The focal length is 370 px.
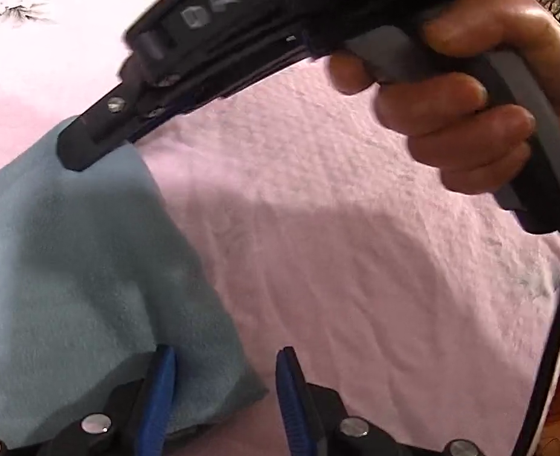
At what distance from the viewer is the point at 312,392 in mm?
92

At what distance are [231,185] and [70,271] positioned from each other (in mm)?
92

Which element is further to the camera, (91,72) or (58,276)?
(91,72)

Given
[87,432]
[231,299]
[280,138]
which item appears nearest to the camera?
[87,432]

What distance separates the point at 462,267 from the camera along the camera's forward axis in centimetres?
20.7

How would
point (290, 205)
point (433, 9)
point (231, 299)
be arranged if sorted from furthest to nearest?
point (290, 205) > point (231, 299) > point (433, 9)

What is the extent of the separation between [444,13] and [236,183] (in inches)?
5.08

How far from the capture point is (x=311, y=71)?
280mm

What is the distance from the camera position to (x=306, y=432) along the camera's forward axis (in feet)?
0.25

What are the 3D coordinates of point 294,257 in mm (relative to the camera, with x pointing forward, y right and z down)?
(172, 7, 14)

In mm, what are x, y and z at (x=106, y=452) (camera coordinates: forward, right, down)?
(61, -35, 47)

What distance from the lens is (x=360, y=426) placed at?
0.08 metres

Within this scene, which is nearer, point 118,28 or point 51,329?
point 51,329

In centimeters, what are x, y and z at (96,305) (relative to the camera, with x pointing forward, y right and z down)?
(11.6, -6.4, 2.7)

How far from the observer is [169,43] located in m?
0.08

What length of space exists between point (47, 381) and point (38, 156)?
0.309ft

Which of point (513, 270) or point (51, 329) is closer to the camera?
point (51, 329)

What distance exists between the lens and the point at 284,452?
0.395 feet

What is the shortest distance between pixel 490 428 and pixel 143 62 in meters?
0.22

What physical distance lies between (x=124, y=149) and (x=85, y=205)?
33 millimetres

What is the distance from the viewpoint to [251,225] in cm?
17.4

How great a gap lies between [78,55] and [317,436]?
250 millimetres

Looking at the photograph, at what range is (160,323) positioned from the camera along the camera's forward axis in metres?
0.12
